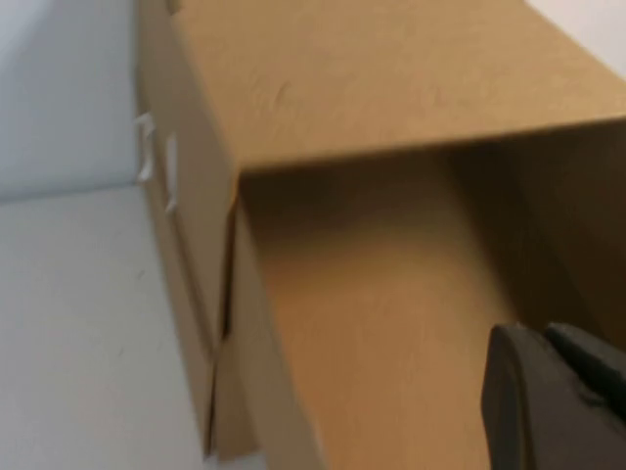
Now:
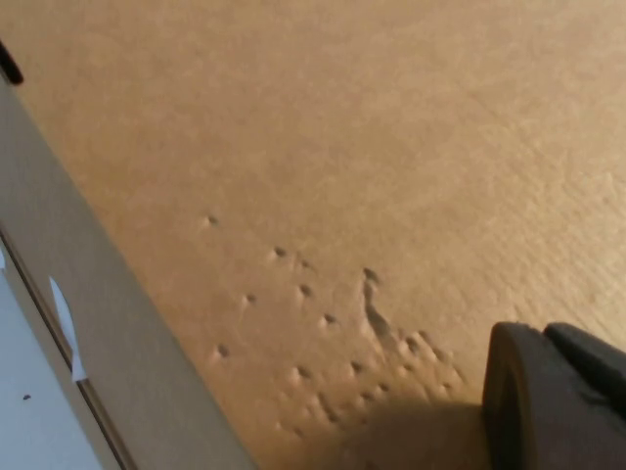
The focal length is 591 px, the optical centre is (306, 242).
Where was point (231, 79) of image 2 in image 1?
[265, 28]
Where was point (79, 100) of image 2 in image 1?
[203, 24]
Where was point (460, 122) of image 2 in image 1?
[362, 56]
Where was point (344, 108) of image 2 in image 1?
[310, 43]
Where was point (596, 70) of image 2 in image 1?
[454, 54]
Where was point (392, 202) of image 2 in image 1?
[313, 69]
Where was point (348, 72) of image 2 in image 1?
[319, 34]
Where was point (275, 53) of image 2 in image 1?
[289, 24]
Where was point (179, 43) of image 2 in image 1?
[249, 15]
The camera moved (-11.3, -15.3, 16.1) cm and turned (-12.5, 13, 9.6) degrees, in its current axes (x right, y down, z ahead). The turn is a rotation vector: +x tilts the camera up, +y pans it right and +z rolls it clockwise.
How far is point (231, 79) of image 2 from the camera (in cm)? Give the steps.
In image 1: (265, 28)
Lens distortion: small
Without the rotation = (265, 28) rotated by (12.5, -13, -9.6) degrees = (58, -126)
Disparity in y = -126 − 79 = -205 px
Pixels from centre = -126 − 242 = -368 px
Depth = (focal length × move down − pixels from centre × move ahead) / disparity = (591 × (-15.3) − (-368) × 16.1) / (-205) = (-9042.3 − (-5924.8)) / (-205) = -3117.5 / (-205) = 15.2 cm
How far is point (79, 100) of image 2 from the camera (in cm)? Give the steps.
In image 1: (203, 24)
Lens distortion: small
Without the rotation = (203, 24) rotated by (12.5, -13, -9.6) degrees = (-21, -126)
Disparity in y = -126 − 100 = -226 px
Pixels from centre = -126 − 242 = -368 px
Depth = (focal length × move down − pixels from centre × move ahead) / disparity = (591 × (-15.3) − (-368) × 16.1) / (-226) = (-9042.3 − (-5924.8)) / (-226) = -3117.5 / (-226) = 13.8 cm
